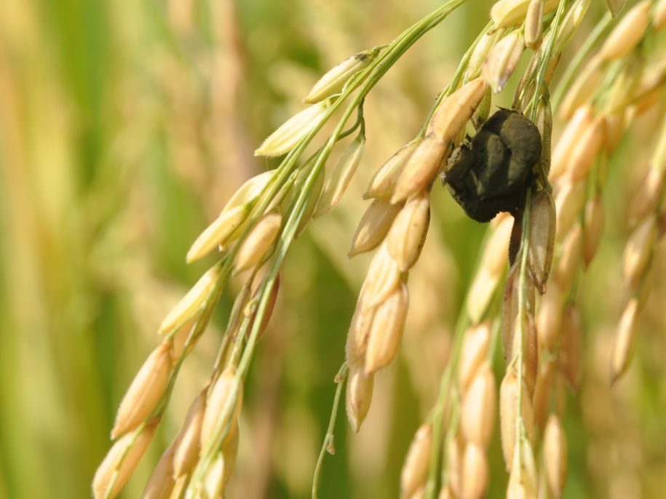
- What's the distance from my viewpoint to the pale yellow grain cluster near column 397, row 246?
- 11.5 cm.
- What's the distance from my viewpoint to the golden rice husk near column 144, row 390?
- 12.3 cm.
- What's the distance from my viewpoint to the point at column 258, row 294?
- 11.9 cm.
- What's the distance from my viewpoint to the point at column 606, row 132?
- 14.6 cm.
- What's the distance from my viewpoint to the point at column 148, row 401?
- 12.4 cm.
